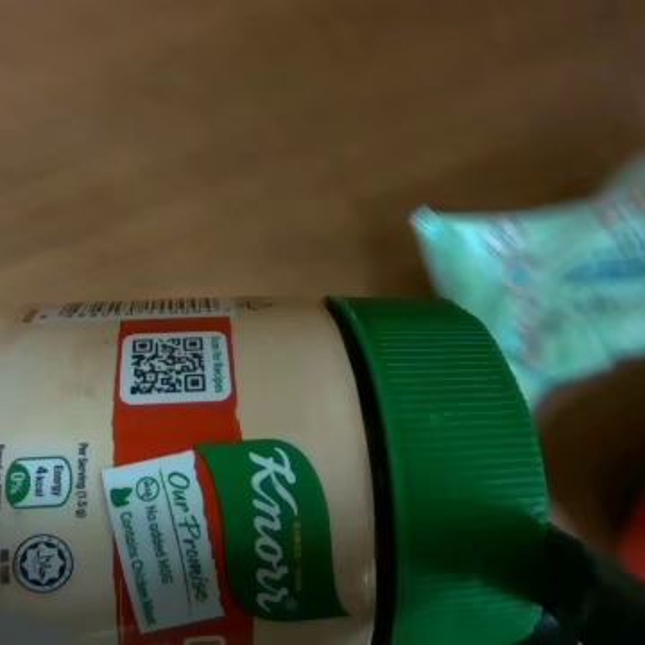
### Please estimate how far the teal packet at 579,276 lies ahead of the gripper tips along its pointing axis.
Moving straight along its axis, the tool tip reaches the level of the teal packet at 579,276 after 161 mm.

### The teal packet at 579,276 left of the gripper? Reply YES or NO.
NO

